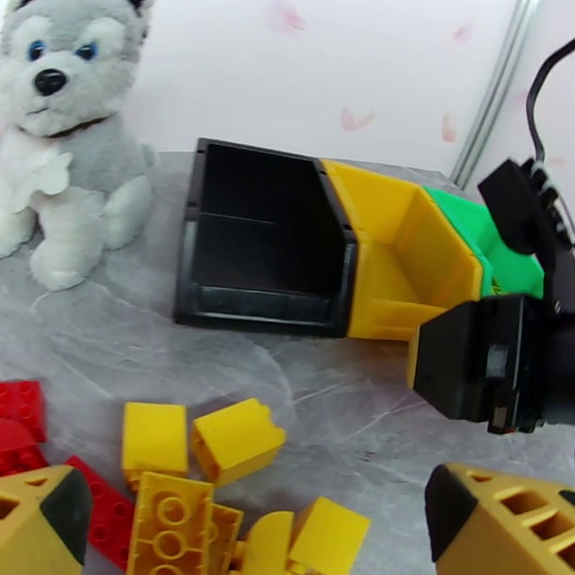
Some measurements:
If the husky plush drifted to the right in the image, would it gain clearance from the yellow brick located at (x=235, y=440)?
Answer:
no
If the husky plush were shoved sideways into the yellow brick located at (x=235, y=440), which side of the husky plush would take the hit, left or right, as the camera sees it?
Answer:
right
